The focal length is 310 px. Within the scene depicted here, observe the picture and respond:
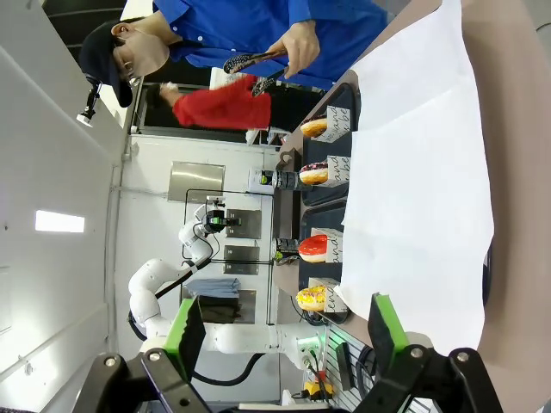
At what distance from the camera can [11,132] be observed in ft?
6.62

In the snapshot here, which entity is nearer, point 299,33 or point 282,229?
point 299,33

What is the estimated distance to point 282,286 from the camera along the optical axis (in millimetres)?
1040

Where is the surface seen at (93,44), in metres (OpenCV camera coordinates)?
(-0.439, -0.405, 0.580)

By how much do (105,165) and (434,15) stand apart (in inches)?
181.24

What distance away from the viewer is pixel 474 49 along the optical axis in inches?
11.77

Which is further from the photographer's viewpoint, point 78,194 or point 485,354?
point 78,194

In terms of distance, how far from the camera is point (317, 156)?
0.83m

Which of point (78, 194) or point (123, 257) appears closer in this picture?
point (78, 194)

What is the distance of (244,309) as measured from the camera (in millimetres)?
4555

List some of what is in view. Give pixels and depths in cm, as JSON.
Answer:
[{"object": "white paper", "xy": [413, 198], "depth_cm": 39.4}]

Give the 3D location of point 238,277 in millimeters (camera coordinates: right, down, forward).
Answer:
(-569, 969, 4572)

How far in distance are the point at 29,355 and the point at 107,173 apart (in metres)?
2.80

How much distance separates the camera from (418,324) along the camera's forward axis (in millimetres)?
368

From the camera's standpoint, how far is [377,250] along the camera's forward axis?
1.627 feet

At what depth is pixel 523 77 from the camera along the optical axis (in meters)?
0.23

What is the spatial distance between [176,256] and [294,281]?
13.133ft

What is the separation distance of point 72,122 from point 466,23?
3.92m
